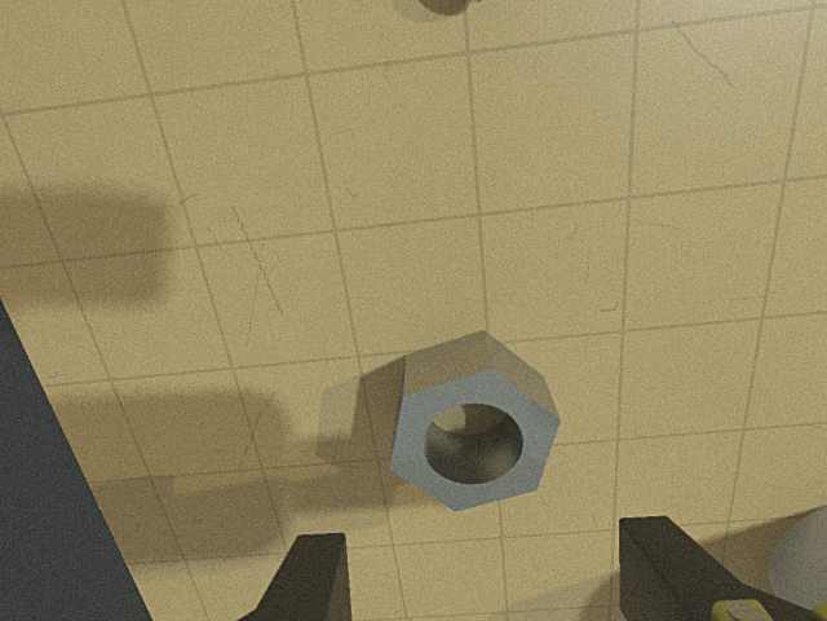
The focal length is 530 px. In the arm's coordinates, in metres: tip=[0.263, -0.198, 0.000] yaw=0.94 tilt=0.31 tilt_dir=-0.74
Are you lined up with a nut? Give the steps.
Nut: at (481, 454)
Where the gripper would land: (466, 416)
Error right in the picture ≈ 0.003 m
Error up in the picture ≈ -0.006 m
Picture right, in the arm's axes = (cos(yaw), sin(yaw)) = (cos(0.94), sin(0.94)) = (0.590, 0.808)
Picture up, in the arm's axes = (-sin(yaw), cos(yaw)) = (-0.808, 0.590)
Move = error right · picture right + error up · picture up = 0.003 · (0.590, 0.808) + (-0.006) · (-0.808, 0.590) = (0.007, -0.001) m
New position = tip + move = (0.263, -0.198) + (0.007, -0.001) = (0.270, -0.199) m
Length of the move = √(0.007² + (-0.001)²) = 0.007 m
Lined up (within 0.02 m)? 0.007 < 0.02, so yes
